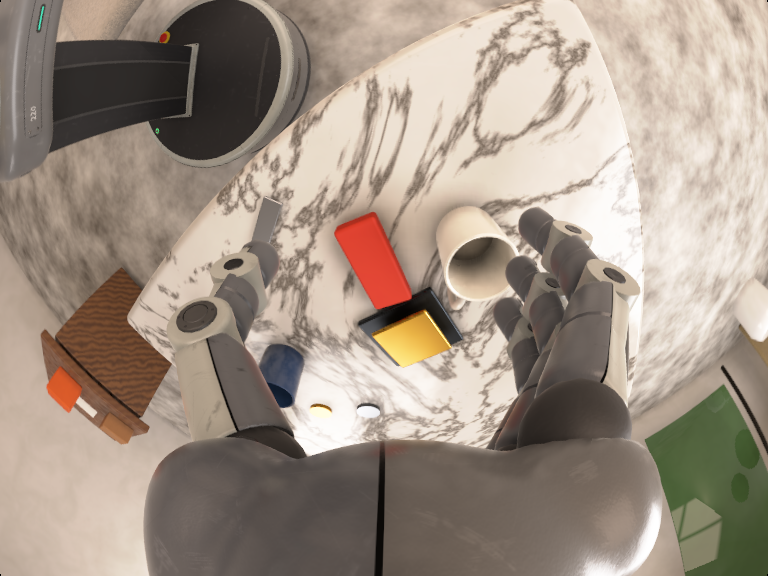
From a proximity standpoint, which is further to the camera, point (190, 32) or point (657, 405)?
point (657, 405)

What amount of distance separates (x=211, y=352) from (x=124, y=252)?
192.3 cm

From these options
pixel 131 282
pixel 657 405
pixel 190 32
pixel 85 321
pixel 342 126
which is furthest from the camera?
pixel 657 405

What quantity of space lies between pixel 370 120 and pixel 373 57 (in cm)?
75.2

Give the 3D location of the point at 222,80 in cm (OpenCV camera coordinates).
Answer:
(-47.2, -60.7, 59.7)

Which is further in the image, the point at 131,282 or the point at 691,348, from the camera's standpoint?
the point at 691,348

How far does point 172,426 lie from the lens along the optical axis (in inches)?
103.39

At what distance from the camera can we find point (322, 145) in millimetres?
323

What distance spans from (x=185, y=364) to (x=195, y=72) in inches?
38.54

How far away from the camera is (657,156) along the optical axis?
2.721 feet

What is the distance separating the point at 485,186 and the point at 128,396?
5.891ft

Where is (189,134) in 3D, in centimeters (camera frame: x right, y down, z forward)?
(-62.2, -49.1, 68.5)

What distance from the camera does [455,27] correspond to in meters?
0.23

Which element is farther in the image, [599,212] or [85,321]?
[85,321]

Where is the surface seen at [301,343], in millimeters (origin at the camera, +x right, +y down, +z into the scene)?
(-156, 105, 526)

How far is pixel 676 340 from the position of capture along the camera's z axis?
1.54 m

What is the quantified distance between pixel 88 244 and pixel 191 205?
1117mm

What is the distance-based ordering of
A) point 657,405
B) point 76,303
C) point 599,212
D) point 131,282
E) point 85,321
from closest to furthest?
point 599,212
point 85,321
point 131,282
point 76,303
point 657,405

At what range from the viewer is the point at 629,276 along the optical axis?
0.08 m

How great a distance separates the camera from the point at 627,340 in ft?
0.22

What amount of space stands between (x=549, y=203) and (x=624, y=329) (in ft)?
1.18

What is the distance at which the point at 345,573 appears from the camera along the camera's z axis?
1.7 cm

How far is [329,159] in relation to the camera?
334 millimetres
